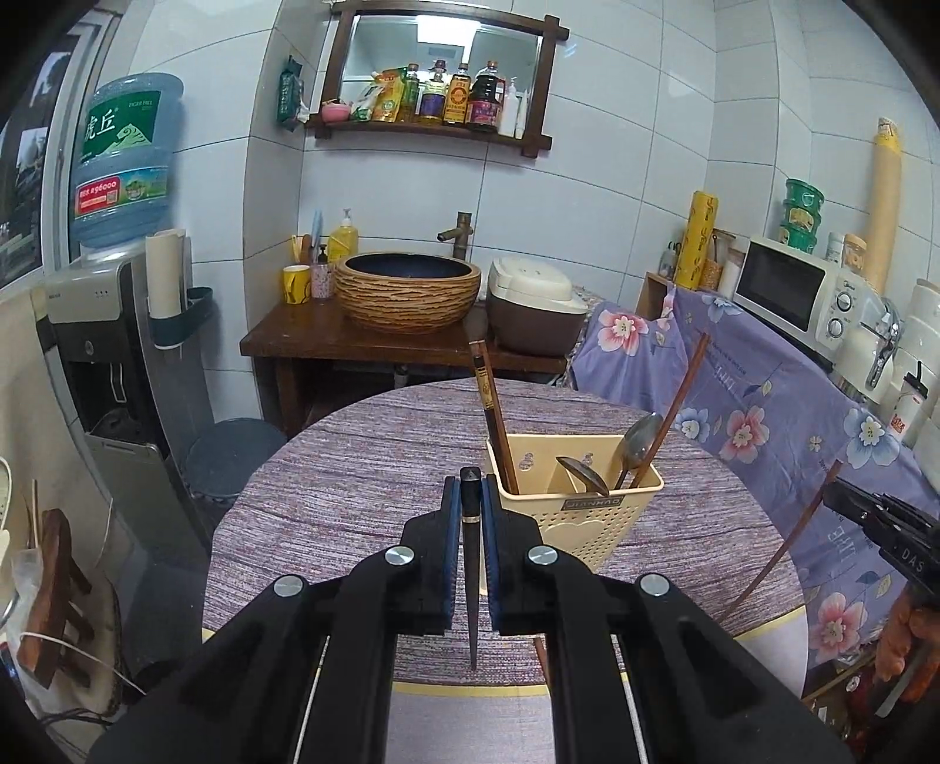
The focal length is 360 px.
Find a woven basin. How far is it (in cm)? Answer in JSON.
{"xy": [399, 292], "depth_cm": 74.5}
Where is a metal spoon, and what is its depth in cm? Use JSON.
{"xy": [573, 465], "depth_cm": 22.5}
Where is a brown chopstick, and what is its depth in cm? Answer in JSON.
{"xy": [703, 341], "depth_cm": 24.3}
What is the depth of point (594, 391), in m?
0.841
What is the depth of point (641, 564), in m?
0.356
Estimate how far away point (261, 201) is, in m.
0.686
